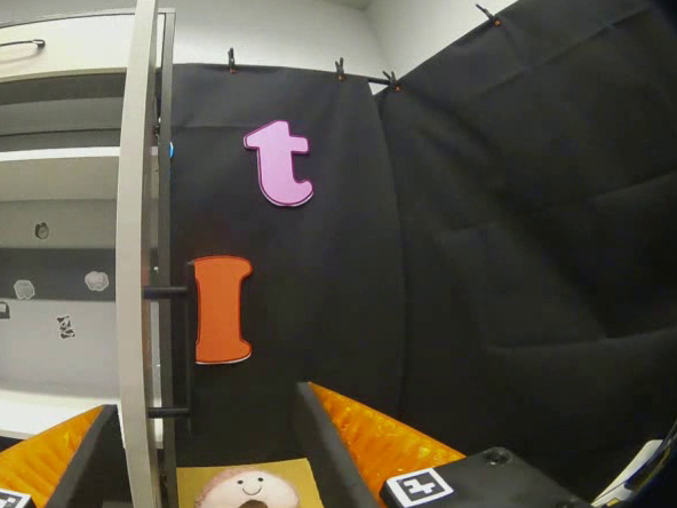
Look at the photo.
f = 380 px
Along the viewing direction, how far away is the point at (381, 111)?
126.0 cm.
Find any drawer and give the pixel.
(12, 56)
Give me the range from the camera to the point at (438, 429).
88.7 cm.
